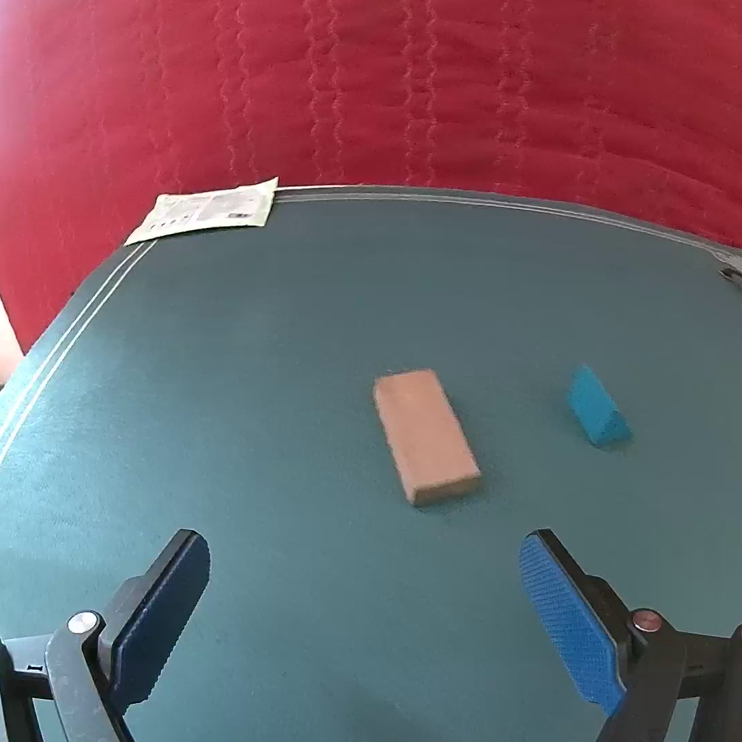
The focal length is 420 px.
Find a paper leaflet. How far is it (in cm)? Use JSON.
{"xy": [207, 208], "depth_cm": 36.4}
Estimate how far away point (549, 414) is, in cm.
19.3
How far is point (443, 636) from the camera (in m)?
0.13
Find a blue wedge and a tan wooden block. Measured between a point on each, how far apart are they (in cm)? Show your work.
Blue wedge: pixel (598, 406), depth ≈ 17.1 cm
Tan wooden block: pixel (426, 437), depth ≈ 16.6 cm
Offset in the image plane ≈ 8.2 cm
Depth offset = 17.1 - 16.6 = 0.5 cm
Distance = √(offset in the image plane² + depth offset²) = √(8.2² + 0.5²) = 8.2 cm
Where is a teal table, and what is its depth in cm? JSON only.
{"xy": [296, 317], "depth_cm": 24.6}
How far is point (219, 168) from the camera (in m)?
0.41
